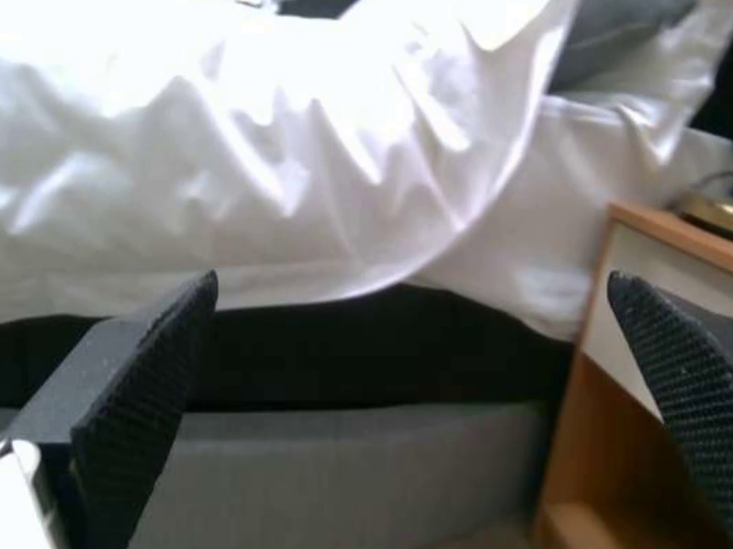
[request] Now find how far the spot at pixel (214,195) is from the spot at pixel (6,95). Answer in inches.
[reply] 6.7 inches
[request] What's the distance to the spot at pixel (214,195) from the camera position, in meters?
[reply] 0.401 meters
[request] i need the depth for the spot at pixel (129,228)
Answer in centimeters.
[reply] 40.1 centimeters
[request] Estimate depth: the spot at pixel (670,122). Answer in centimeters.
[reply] 53.7 centimeters
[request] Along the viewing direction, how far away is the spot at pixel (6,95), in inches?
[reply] 14.4 inches
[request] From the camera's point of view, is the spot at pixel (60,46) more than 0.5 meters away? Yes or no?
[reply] No
